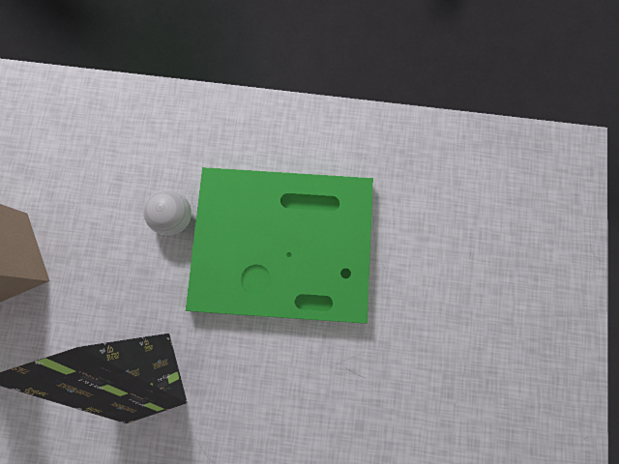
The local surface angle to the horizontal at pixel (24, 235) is 90 deg.
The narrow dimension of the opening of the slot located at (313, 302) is 0.013 m.
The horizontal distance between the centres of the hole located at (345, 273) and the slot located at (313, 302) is 0.039 m.
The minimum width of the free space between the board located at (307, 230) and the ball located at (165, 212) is 0.005 m.
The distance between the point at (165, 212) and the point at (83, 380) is 0.149 m.
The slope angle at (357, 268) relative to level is 0 deg.
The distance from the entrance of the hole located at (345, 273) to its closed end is 0.010 m.
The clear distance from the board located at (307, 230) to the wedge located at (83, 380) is 0.027 m.
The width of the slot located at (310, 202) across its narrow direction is 0.014 m.
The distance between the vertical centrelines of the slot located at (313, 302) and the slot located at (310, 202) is 0.092 m.
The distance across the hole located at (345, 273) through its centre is 0.010 m.
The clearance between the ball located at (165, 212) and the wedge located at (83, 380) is 0.087 m.
